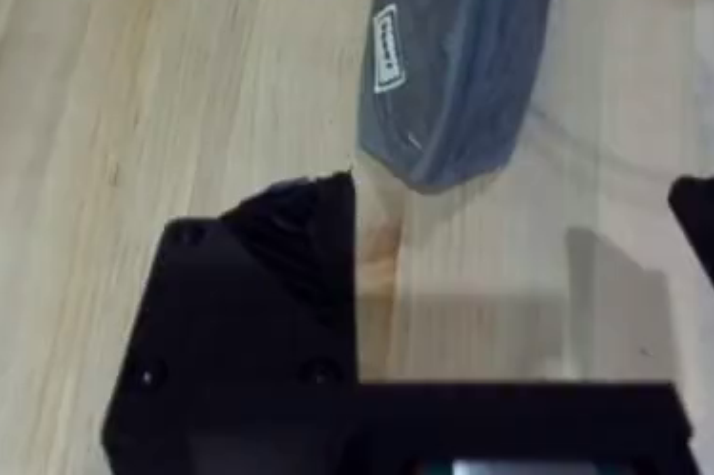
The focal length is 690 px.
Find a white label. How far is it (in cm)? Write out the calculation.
Position in the image: (390, 71)
Edge pixels: (388, 6), (390, 90)
Span in the image = sqrt((390 - 388)**2 + (90 - 6)**2) = 84 px
Actual span ~ 3.8 cm
Distance from the camera = focal length * actual span / span in the image = 690 * 3.8 / 84 = 31.2 cm
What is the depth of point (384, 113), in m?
0.319
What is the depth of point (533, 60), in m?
0.322
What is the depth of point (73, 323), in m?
0.330
